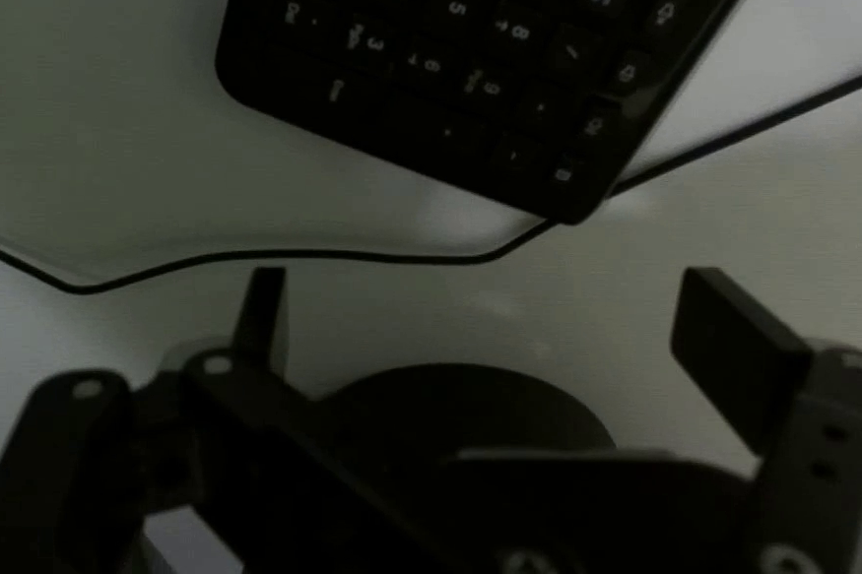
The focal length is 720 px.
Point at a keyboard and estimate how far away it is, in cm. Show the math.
Position in the image: (479, 6)
Edge pixels: (219, 44), (707, 44)
Size in the image = 707 - 219 = 488 px
True size ≈ 14.6 cm
Distance from the camera = focal length * true size / size in the image = 720 * 14.6 / 488 = 21.5 cm
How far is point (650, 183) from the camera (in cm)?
26.5
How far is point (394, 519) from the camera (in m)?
0.076
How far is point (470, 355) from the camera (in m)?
0.328
